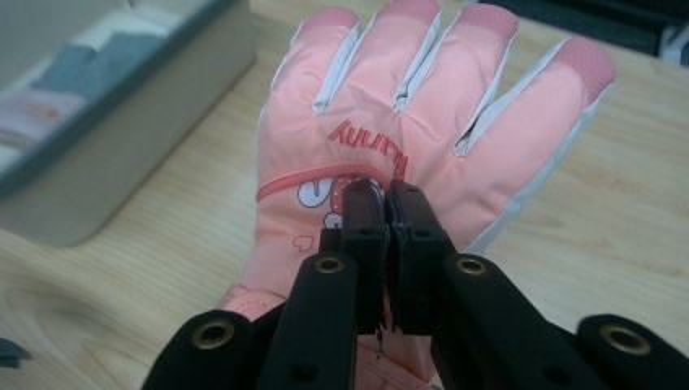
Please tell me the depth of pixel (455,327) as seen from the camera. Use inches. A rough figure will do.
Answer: 3
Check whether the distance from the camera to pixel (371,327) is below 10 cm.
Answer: yes
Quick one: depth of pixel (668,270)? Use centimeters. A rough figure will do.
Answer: 26
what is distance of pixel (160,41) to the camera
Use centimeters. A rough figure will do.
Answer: 23
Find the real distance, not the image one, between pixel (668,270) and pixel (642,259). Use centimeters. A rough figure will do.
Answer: 2
